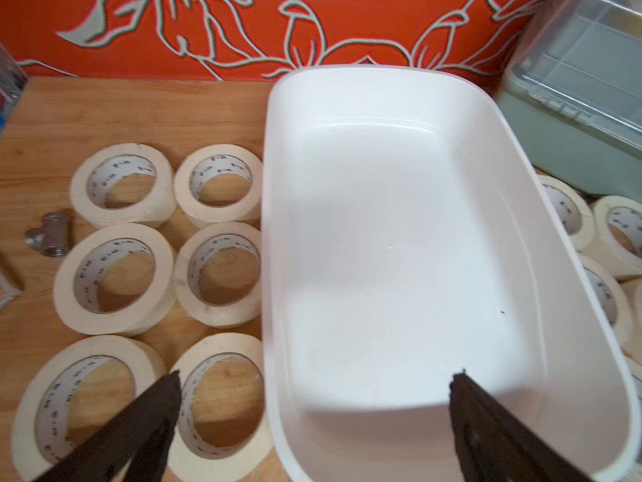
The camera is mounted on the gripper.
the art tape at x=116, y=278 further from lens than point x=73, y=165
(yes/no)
no
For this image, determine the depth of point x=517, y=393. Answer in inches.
The camera is 12.4 in from point x=517, y=393.
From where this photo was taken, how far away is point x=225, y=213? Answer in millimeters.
Approximately 329 mm.
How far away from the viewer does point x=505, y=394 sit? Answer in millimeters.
Roughly 314 mm.
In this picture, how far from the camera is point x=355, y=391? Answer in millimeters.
Roughly 296 mm from the viewpoint.
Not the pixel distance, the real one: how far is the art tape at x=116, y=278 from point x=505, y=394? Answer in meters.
Estimated: 0.466 m.
